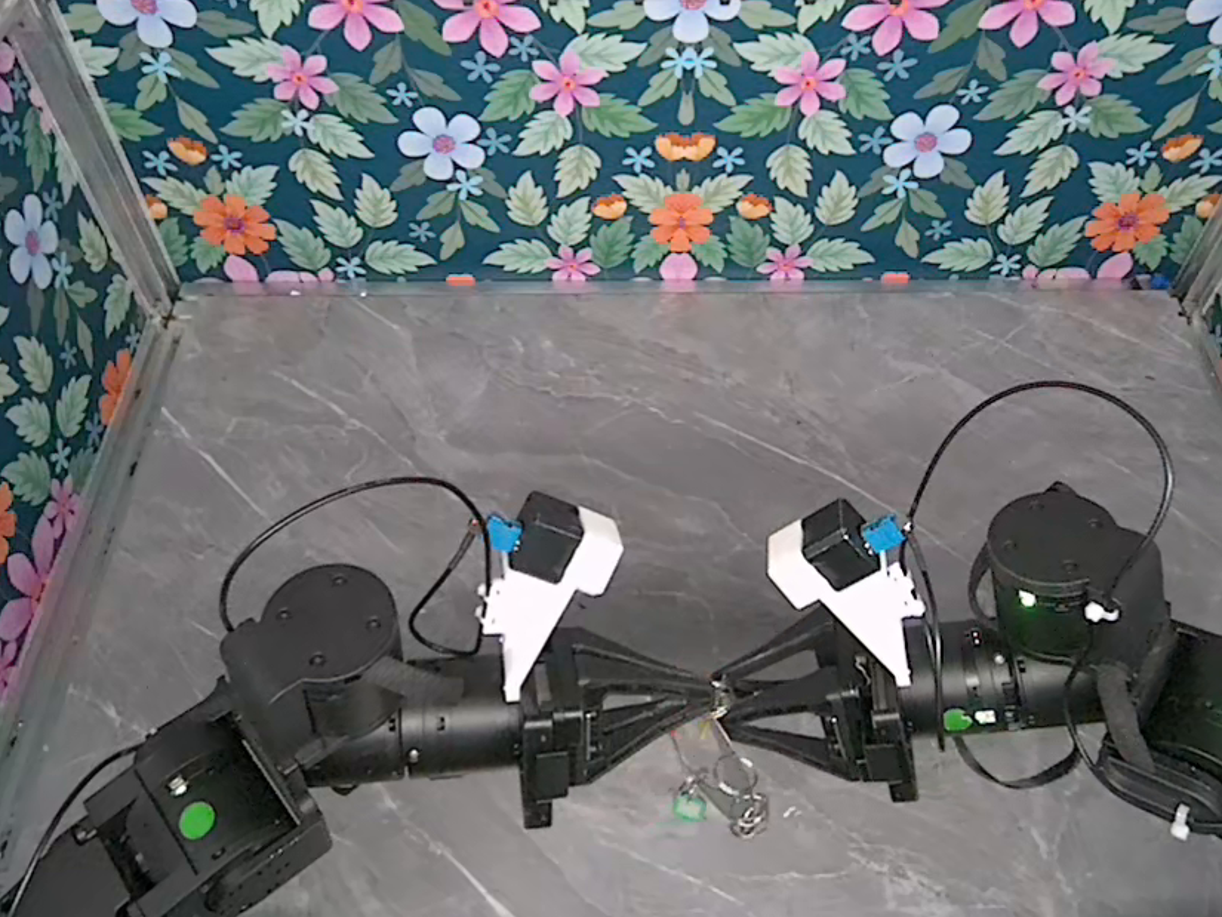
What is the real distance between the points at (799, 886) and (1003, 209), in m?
0.74
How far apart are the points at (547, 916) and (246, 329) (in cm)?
70.1
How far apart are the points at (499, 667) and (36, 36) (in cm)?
80.1
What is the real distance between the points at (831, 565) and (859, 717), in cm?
8.2
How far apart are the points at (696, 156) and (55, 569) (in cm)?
76.5
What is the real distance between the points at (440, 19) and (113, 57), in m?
0.32
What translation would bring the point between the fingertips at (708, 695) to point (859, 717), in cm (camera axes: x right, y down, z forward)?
7.2, 0.4, -2.3
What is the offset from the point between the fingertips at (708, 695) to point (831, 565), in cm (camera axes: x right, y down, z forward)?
5.5, -7.3, -4.1
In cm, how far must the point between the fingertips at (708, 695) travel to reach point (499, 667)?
11.1
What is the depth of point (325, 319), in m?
1.21
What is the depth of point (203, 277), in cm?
125.9
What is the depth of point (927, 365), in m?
1.17
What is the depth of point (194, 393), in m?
1.16
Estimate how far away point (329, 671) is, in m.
0.44
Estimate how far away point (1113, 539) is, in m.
0.48
